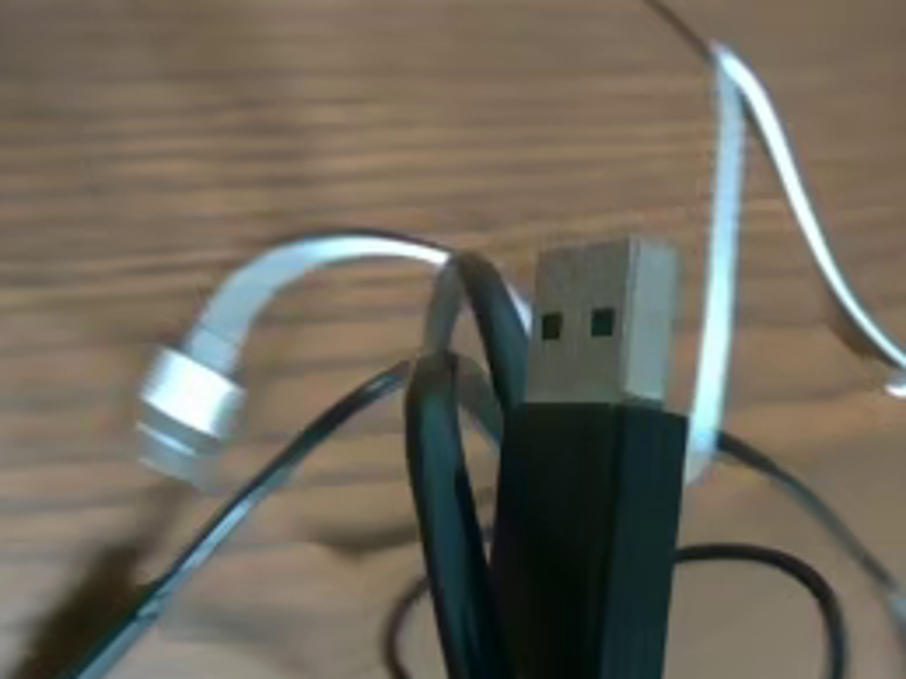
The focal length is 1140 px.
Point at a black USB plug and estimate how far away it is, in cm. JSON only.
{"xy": [592, 435], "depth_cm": 9.1}
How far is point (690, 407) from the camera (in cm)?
35.0
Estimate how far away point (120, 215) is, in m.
0.257
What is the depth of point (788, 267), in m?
0.369
